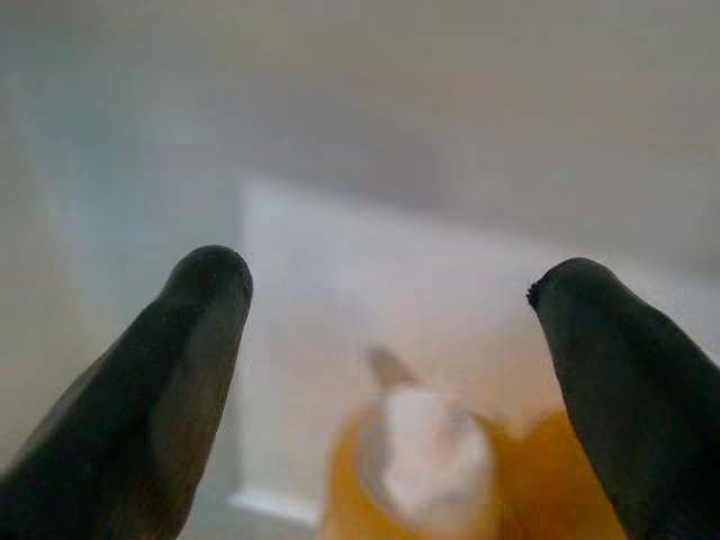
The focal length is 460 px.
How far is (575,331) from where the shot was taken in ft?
0.279

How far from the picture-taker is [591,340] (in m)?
0.080

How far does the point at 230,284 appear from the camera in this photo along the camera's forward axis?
88mm

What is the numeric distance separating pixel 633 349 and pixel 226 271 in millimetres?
73

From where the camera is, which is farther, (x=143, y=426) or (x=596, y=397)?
(x=596, y=397)

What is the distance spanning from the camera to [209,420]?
7.6 centimetres

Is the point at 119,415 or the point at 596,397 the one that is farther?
the point at 596,397

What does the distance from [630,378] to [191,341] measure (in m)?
0.068

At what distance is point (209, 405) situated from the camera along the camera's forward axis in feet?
0.246

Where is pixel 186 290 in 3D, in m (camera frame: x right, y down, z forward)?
(-0.031, 0.004, 0.078)

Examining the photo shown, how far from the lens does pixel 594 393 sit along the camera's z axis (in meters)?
0.078

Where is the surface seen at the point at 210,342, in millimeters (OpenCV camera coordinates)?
(-25, 13, 76)

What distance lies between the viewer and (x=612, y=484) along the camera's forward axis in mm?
73

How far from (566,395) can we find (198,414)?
0.069 metres

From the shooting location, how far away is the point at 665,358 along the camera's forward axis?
0.066 meters

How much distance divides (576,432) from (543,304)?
0.028 meters

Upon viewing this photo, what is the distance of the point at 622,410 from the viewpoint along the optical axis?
0.231 ft

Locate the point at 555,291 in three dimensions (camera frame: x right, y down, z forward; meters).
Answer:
(0.041, 0.006, 0.095)
